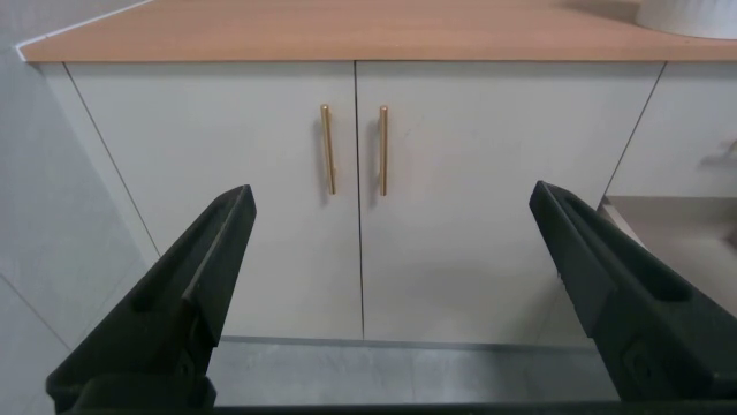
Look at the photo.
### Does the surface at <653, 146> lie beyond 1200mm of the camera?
No.

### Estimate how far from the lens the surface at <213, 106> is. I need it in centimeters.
Roughly 52.5cm.

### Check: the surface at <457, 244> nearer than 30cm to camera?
No.

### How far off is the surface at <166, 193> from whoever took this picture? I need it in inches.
Roughly 24.7in.

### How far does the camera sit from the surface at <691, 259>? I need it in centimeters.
Roughly 68.7cm.

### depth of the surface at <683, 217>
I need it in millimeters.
Roughly 658mm.

